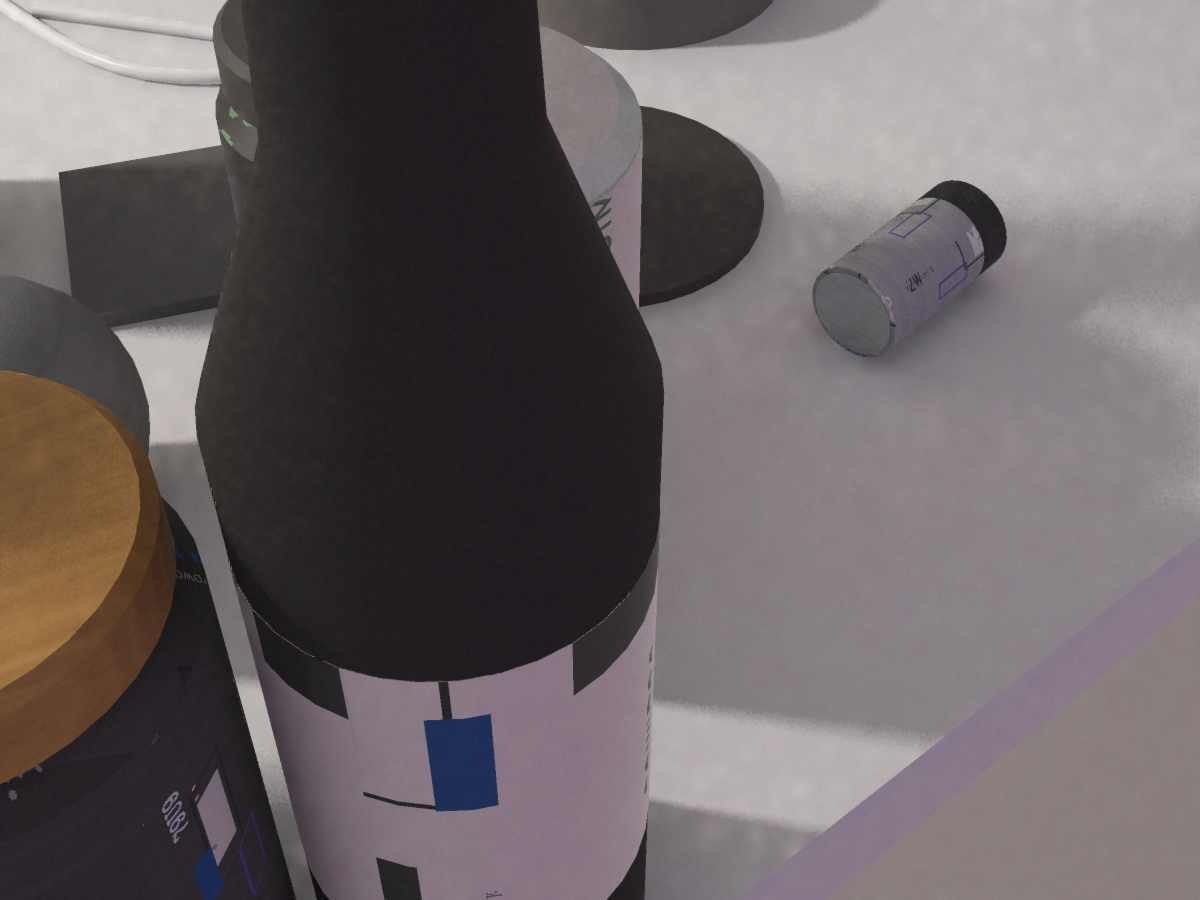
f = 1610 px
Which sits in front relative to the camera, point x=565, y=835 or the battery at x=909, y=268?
point x=565, y=835
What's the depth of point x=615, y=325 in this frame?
0.191 metres
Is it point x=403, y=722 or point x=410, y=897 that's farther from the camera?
point x=410, y=897
